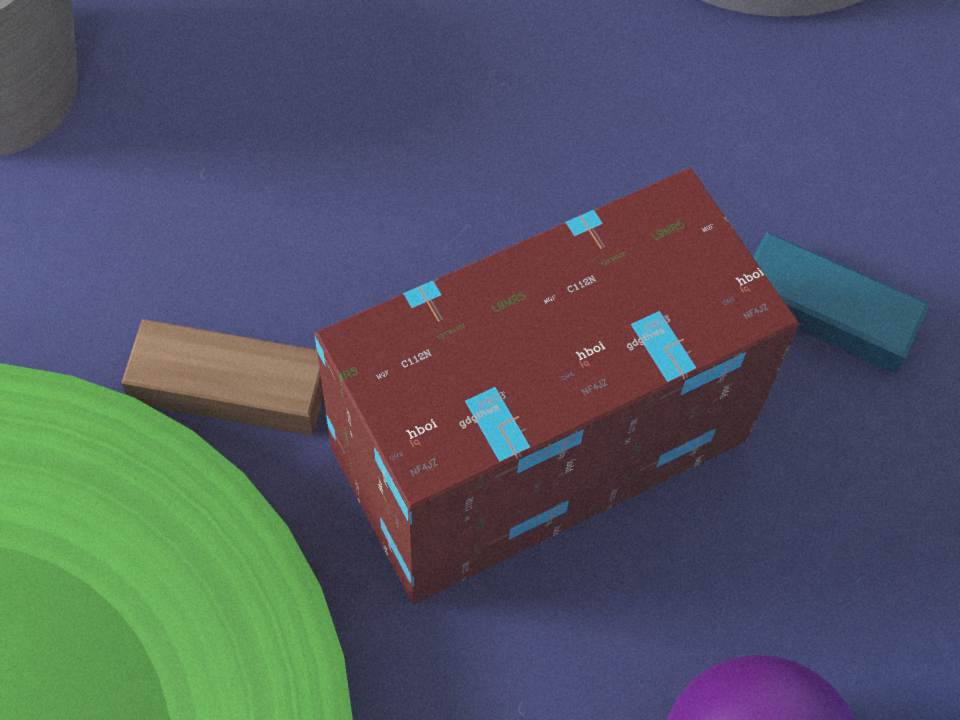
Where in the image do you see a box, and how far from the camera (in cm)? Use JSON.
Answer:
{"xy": [551, 380], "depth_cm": 42.8}

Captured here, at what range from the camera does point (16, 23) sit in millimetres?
491

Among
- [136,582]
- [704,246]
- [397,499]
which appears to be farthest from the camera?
[136,582]

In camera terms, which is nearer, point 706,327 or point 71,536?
point 706,327

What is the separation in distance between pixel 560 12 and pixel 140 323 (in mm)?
201

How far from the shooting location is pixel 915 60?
1.924ft

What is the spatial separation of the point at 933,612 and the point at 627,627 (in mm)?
97

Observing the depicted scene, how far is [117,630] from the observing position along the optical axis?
1.556 ft

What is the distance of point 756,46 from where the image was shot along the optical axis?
1.927 feet

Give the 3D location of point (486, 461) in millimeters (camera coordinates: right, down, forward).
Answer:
(2, 27, 417)

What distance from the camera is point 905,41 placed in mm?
590

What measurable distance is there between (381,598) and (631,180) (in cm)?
17.9

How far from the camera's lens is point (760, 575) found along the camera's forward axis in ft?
1.615

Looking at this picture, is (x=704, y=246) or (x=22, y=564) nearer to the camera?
(x=704, y=246)

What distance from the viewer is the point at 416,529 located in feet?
1.399

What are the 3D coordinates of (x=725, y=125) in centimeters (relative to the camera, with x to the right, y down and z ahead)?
(9.1, -8.6, 57.1)

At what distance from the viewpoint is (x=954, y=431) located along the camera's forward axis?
1.696 ft

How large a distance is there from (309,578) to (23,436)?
0.346ft
